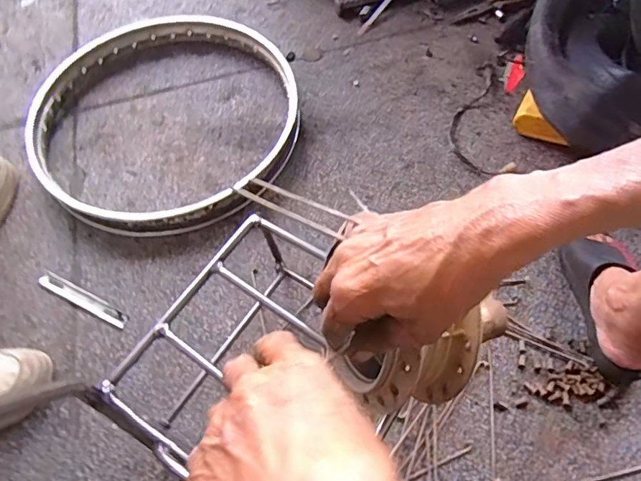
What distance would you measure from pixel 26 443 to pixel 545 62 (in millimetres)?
958

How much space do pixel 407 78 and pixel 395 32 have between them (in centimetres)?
12.4

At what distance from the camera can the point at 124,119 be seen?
915 millimetres

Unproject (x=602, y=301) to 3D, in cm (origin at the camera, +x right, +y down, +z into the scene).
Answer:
(34.7, 7.5, 58.5)

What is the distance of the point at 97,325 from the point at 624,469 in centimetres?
72.8

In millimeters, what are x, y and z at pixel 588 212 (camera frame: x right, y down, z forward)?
(123, -13, 218)

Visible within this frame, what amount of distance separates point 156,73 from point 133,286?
0.473m

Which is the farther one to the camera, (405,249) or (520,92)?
(520,92)

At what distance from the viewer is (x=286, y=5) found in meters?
1.052

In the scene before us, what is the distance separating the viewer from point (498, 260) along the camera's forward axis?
22.6cm

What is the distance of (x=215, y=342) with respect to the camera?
0.678 m

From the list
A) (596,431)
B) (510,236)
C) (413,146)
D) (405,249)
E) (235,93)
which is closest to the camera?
(510,236)

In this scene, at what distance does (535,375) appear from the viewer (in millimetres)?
630

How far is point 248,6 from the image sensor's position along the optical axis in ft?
3.489

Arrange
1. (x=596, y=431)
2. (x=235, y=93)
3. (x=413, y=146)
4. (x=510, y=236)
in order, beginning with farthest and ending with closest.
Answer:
(x=235, y=93) > (x=413, y=146) > (x=596, y=431) > (x=510, y=236)

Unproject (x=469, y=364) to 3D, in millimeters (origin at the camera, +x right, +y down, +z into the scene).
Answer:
(109, 91, 348)

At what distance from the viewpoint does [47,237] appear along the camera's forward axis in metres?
0.784

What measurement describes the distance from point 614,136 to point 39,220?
3.067 feet

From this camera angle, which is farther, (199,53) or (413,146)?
(199,53)

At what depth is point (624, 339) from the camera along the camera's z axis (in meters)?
0.563

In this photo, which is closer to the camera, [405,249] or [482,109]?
[405,249]

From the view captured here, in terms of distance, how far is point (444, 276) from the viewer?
0.233 meters

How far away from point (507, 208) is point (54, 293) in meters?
0.714
